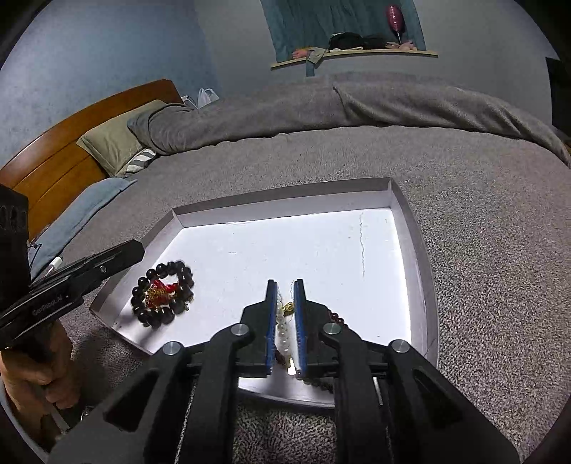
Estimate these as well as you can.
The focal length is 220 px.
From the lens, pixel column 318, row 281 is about 0.167 m away.
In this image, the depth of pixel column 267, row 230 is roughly 0.238 m.
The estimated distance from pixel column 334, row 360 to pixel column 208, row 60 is 2.672 m.
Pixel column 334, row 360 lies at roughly 0.067 m from the camera.
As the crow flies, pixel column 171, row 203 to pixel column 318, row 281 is 0.366 m.
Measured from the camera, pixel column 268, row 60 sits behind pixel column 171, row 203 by 1.253 m.
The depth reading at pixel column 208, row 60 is 1.733 m.
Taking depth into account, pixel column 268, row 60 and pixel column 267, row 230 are 2.226 m apart.
